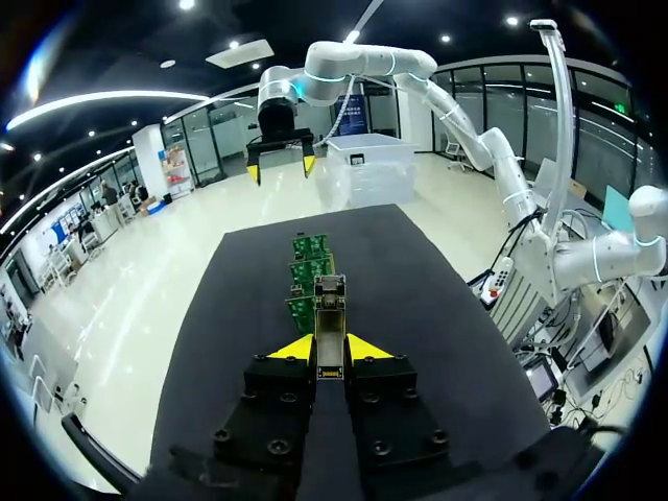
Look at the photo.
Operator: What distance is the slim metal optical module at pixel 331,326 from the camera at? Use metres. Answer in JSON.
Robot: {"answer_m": 0.11}
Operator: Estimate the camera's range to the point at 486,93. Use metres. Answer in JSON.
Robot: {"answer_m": 2.71}
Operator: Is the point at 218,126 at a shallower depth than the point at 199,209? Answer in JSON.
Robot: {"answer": false}
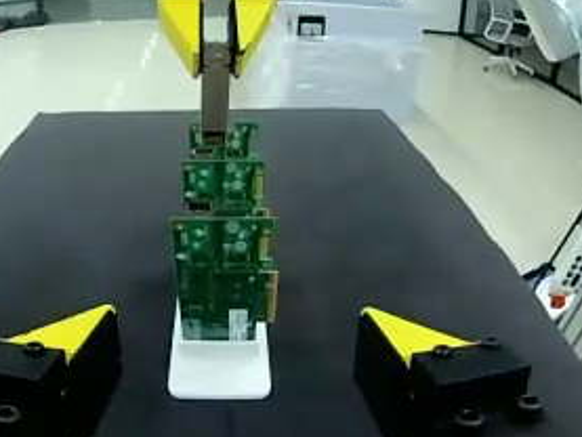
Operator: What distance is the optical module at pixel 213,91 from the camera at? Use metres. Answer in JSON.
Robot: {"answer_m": 0.21}
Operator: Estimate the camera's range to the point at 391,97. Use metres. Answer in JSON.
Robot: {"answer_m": 2.66}
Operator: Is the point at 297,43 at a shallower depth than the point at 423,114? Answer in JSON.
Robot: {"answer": true}
